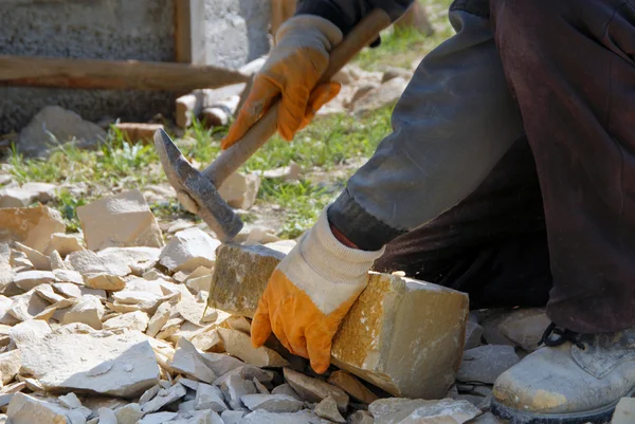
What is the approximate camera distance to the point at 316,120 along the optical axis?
18.5 ft

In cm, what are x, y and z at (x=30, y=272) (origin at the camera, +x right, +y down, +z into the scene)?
(-97, 20, 289)

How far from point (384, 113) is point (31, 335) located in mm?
3552

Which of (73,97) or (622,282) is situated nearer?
(622,282)

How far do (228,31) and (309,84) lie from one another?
3.43 m

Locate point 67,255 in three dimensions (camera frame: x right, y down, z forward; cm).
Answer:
(-93, 16, 316)

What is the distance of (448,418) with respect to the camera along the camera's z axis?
76.1 inches

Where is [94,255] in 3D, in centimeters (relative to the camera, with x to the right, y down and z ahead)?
(-80, 15, 304)

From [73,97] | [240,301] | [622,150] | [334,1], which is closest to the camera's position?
[622,150]

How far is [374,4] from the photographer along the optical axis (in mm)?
2818

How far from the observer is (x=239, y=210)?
3.95 m

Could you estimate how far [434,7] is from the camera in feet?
34.2

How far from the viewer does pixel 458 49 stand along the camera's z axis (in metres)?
2.11

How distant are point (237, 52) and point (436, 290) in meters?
4.34

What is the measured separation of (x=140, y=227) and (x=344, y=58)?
1103 mm

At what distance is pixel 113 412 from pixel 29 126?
134 inches

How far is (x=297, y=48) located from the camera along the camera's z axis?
2764mm

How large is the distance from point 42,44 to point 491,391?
3.90 metres

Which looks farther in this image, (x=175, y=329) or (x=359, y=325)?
(x=175, y=329)

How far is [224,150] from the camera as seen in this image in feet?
9.20

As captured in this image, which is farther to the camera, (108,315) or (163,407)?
(108,315)

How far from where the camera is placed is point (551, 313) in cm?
210

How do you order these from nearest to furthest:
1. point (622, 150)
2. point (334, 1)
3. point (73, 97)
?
1. point (622, 150)
2. point (334, 1)
3. point (73, 97)
